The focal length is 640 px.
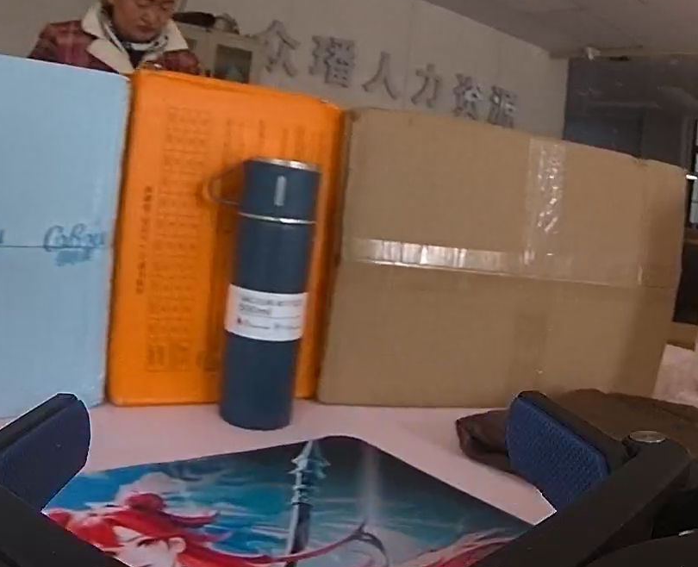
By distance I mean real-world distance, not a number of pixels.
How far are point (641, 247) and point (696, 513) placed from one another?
2.173 ft

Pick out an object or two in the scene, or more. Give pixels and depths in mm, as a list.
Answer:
- upright dark-blue steel flask (269, 295): 521 mm

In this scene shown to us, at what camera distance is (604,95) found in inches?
228.33

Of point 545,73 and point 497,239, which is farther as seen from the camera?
point 545,73

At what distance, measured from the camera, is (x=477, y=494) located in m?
0.458

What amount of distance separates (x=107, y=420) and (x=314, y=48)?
456.6 centimetres

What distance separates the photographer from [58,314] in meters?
0.477

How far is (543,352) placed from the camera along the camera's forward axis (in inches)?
26.55

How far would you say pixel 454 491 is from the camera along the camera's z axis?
0.456m

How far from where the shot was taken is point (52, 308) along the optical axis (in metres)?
0.473

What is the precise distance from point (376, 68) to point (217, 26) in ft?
4.873

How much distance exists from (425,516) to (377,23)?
5.074 m

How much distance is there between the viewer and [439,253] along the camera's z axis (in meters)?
0.622

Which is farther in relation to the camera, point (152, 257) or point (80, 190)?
point (152, 257)

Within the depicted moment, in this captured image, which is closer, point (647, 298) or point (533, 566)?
point (533, 566)

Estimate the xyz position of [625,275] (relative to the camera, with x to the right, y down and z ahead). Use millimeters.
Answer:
(314, -6, 685)

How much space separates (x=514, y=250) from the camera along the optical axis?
64.3 cm

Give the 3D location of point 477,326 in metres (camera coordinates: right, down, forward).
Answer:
(0.131, 0.044, 0.647)
